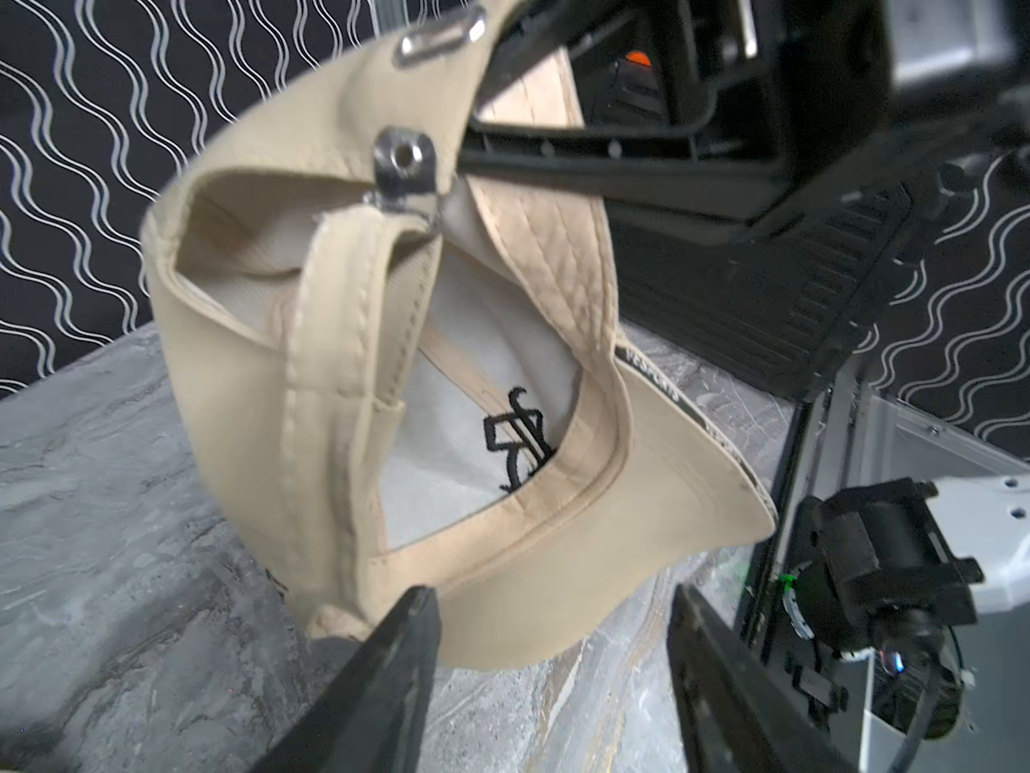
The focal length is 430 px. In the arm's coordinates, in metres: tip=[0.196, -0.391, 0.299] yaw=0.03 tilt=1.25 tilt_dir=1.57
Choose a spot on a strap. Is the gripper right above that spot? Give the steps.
Strap: pixel (372, 264)
Where the gripper would land: (518, 756)
Gap right in the picture ≈ -0.044 m
Gap up in the picture ≈ 0.048 m
Picture right, in the arm's axes = (cos(yaw), sin(yaw)) = (cos(0.03), sin(0.03)) = (1.000, 0.030)
Picture up, in the arm's axes = (-sin(yaw), cos(yaw)) = (-0.030, 1.000)
Move = gap right · picture right + gap up · picture up = -0.044 · (1.000, 0.030) + 0.048 · (-0.030, 1.000) = (-0.045, 0.047) m
Goal = tip + move = (0.196, -0.391) + (-0.045, 0.047) = (0.151, -0.344) m
Length of the move = √((-0.045)² + 0.047²) = 0.065 m
Lined up (within 0.02 m)? 0.065 ≥ 0.02, so no
